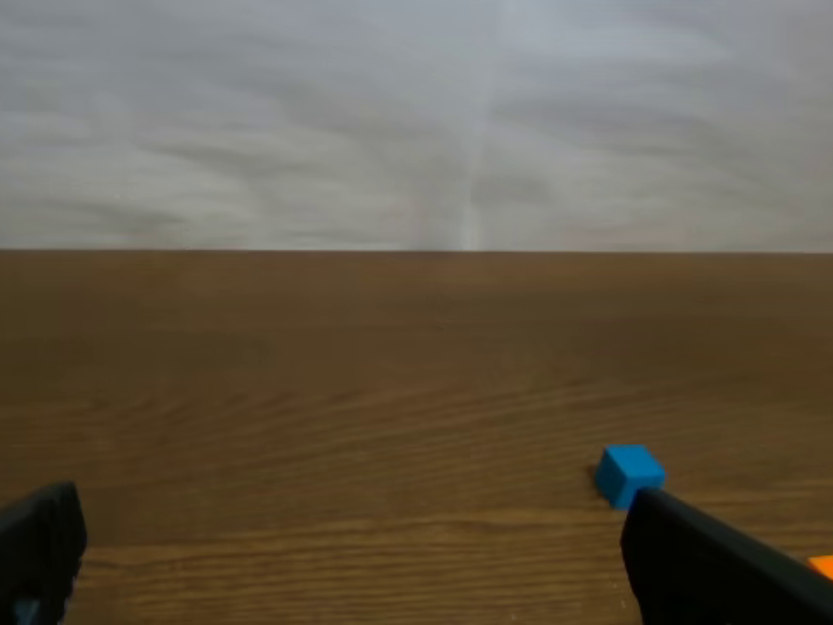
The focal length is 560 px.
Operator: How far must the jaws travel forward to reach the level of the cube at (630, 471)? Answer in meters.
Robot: The cube at (630, 471): 0.196 meters.
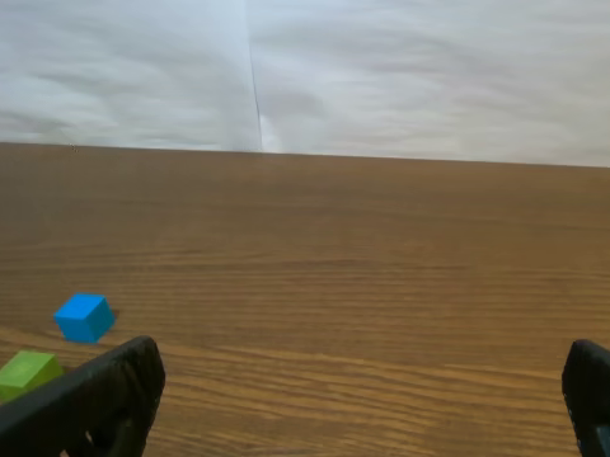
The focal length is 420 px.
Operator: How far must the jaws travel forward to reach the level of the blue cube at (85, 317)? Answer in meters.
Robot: The blue cube at (85, 317): 0.171 meters.
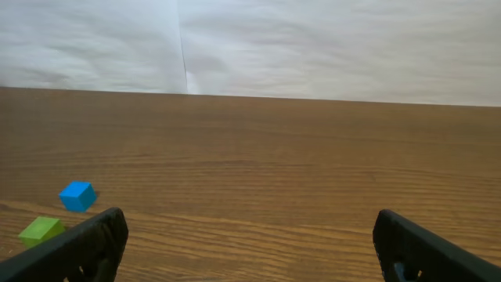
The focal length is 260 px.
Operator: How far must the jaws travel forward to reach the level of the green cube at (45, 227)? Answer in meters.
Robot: The green cube at (45, 227): 0.120 meters.
